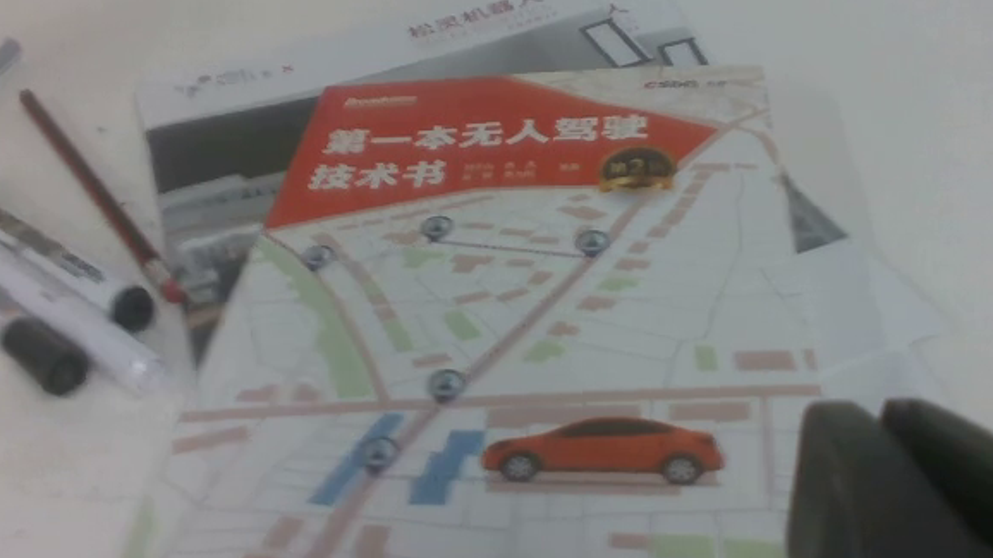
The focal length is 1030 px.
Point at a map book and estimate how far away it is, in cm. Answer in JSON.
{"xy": [485, 436], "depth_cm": 28.2}
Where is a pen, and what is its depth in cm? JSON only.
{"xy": [141, 249], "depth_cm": 40.0}
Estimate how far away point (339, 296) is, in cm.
33.5
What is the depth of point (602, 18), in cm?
48.6
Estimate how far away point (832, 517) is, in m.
0.10
